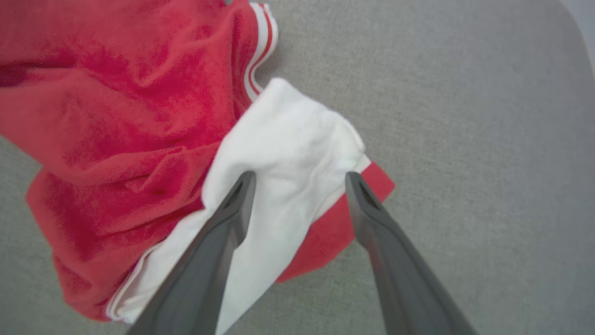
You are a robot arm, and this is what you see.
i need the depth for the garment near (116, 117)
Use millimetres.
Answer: 122
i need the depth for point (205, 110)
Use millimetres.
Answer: 129
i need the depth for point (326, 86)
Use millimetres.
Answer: 159
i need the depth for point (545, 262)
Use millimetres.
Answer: 149
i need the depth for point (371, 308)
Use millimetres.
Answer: 135
